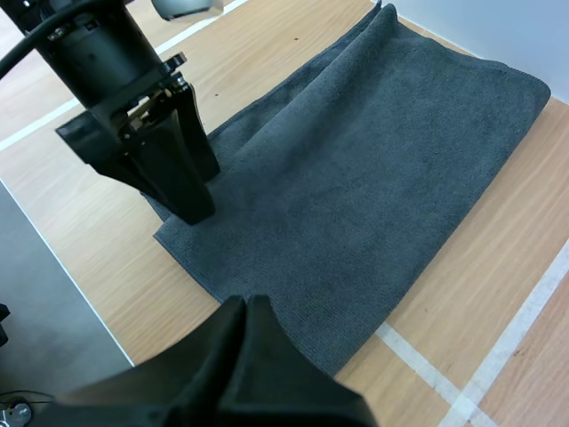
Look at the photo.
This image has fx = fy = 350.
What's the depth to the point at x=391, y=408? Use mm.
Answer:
228
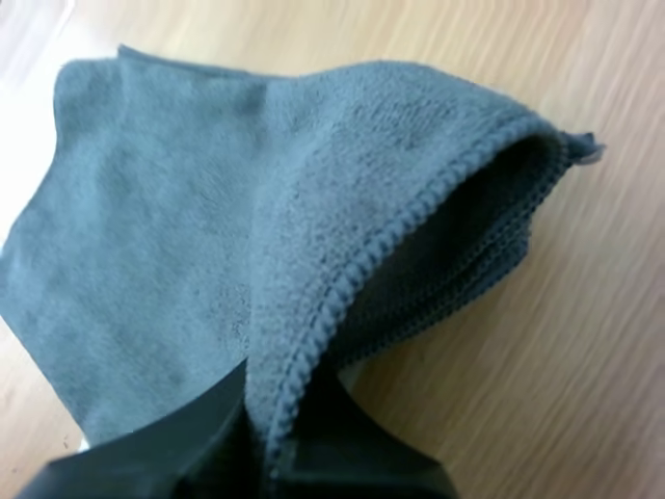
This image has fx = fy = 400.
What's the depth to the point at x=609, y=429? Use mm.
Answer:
111
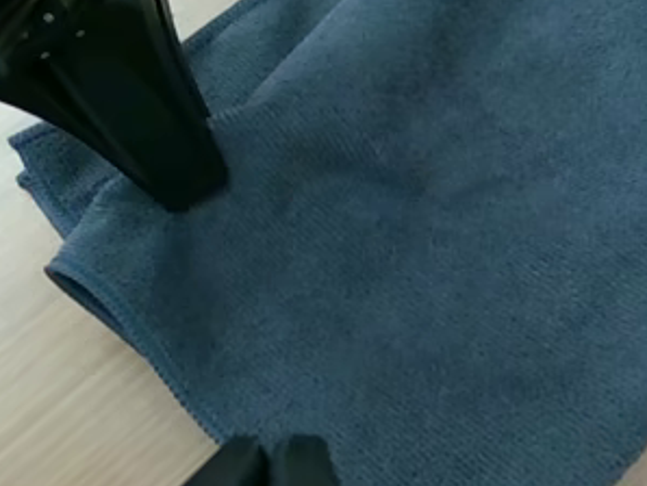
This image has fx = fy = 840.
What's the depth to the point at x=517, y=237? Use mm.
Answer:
279
